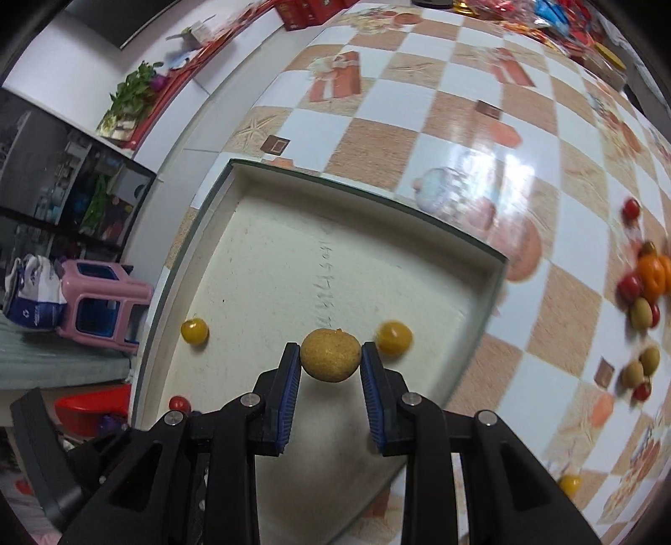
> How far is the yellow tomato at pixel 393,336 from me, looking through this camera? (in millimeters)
138 mm
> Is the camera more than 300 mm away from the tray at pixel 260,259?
no
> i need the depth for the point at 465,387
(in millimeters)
139 mm
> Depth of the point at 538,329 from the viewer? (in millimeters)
129 mm
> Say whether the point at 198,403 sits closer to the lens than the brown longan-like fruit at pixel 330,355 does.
no
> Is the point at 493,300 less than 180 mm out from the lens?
yes
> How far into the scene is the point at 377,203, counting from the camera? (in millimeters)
145 mm
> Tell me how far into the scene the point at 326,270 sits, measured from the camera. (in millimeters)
173 mm
